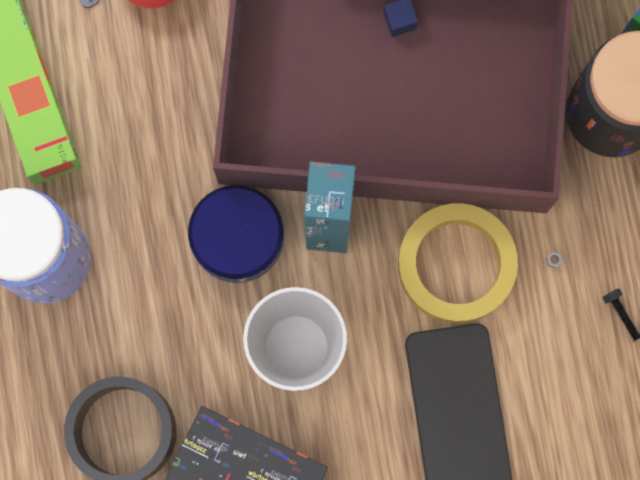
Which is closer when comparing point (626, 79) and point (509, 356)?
point (626, 79)

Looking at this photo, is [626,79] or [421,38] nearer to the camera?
[626,79]

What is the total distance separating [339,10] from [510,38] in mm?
160

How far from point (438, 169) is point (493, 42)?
0.130 meters

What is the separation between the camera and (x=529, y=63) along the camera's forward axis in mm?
1440

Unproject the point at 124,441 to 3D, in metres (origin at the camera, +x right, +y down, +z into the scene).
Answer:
(-0.174, 0.179, 1.390)

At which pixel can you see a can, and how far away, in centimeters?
[236, 233], 138.4 centimeters

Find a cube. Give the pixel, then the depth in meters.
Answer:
(400, 17), 1.422 meters

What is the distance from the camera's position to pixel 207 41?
56.96 inches

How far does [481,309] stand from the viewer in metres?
1.384

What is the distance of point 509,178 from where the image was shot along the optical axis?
142.3cm

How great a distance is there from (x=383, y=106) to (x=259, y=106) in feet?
0.374

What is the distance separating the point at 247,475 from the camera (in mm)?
1314

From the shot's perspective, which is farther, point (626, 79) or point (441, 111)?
point (441, 111)

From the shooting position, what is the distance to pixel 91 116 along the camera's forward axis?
1.436 meters

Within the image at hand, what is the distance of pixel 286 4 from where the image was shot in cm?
144.9

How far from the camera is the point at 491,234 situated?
1.394 metres

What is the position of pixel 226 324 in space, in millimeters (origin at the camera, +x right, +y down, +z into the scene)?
(-84, 76, 1406)

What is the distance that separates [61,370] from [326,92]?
34.9 centimetres
